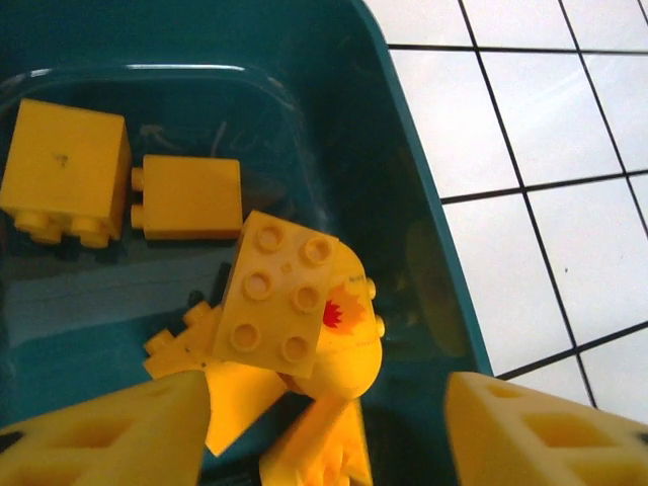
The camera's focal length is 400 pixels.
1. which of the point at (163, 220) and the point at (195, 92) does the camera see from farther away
I'd go with the point at (195, 92).
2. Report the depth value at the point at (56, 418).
About 6.8 cm from the camera.
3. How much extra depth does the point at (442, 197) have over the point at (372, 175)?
It's 5.9 cm farther away.
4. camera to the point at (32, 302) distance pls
That's 14.6 cm.
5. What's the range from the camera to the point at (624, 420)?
6.8 cm.
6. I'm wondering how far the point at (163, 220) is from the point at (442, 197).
Somewhere around 14.9 cm.
